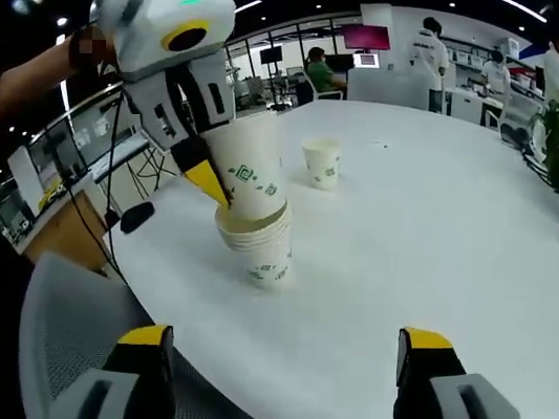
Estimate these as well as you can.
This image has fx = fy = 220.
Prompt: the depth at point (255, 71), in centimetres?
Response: approx. 485.1 cm

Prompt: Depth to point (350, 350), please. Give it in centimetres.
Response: approx. 17.8 cm

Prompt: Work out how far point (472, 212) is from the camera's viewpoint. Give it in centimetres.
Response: approx. 28.1 cm

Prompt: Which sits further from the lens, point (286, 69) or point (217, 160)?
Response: point (286, 69)

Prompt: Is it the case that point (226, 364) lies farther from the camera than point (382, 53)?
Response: no

